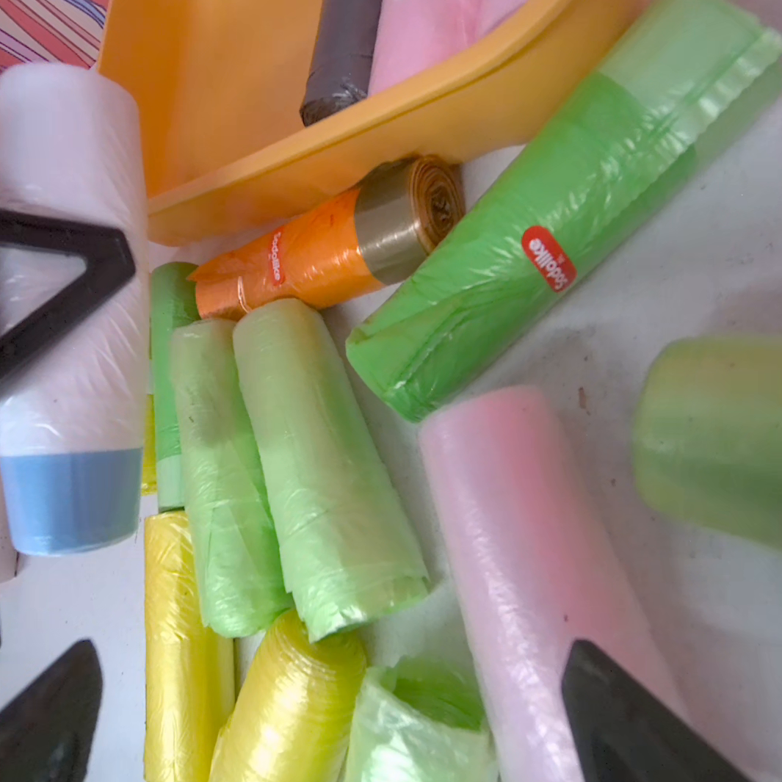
Operator: Determine whether the green roll near (685, 83) is narrower than 100 millimeters. (Y/N)
Robot: Y
Operator: Find the distance between the pink plastic roll near (538, 576) and the green roll near (685, 83).
Robot: 134 millimeters
Operator: What's the range from the camera to the pink plastic roll near (538, 576)?
Robot: 140 millimeters
